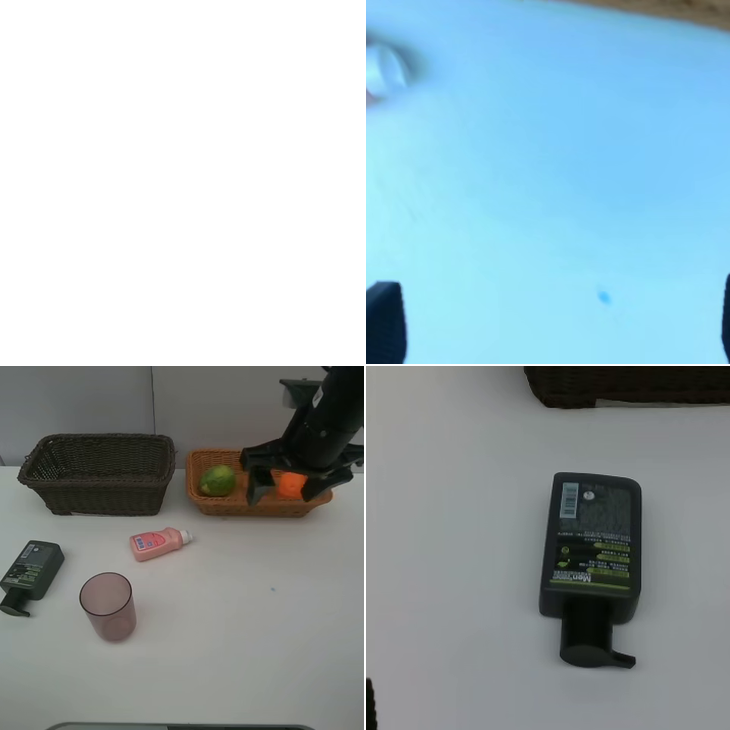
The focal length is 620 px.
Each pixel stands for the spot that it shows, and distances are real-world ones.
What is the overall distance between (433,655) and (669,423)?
0.906 ft

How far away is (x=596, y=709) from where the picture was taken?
0.377 meters

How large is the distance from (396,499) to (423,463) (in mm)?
40

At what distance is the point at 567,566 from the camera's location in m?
0.395

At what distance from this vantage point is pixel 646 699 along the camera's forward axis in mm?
383

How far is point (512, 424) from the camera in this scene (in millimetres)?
513

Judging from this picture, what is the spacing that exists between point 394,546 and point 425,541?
2.1cm

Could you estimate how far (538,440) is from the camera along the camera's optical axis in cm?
50.4

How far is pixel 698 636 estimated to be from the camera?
40.9cm

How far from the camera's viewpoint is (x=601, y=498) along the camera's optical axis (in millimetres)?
430

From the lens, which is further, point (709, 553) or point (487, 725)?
point (709, 553)

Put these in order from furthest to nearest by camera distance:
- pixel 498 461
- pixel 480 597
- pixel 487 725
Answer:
pixel 498 461 → pixel 480 597 → pixel 487 725

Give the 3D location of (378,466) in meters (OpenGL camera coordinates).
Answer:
(-0.132, 0.063, -0.481)

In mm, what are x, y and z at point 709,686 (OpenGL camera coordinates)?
(100, -86, -389)

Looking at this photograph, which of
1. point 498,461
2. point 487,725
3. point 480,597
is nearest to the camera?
point 487,725

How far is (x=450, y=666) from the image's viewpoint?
1.279 ft

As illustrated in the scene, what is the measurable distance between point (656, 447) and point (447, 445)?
0.169 m

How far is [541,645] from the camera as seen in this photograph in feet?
1.313

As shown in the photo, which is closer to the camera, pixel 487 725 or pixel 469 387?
pixel 487 725

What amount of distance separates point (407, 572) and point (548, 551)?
0.333 feet

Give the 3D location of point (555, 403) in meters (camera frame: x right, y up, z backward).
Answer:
(0.007, 0.121, -0.518)

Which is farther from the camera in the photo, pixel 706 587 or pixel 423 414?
pixel 423 414

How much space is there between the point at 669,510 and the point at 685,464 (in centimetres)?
5.0
